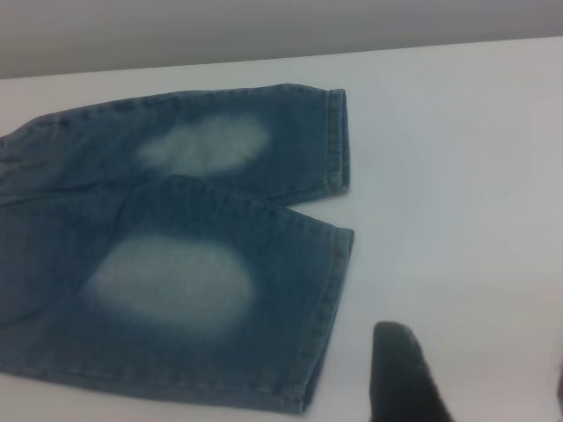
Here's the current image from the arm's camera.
### Out of the surface at (215, 405) and the surface at (430, 18), which one is the farther away?
The surface at (430, 18).

### What is the depth value of the surface at (547, 199)?
20.4 inches.

### Estimate the distance that separates the surface at (215, 405) and the surface at (328, 256).
6.7 inches.

### How much distance separates the camera from the surface at (246, 150)?
24.6 inches.

### the surface at (139, 98) or the surface at (328, 256) nearer to camera
The surface at (328, 256).

### distance camera the surface at (487, 251)
19.4 inches.

### Roughly how far is the surface at (487, 251) from the surface at (139, 98) in the actual scene?
18.8 inches.

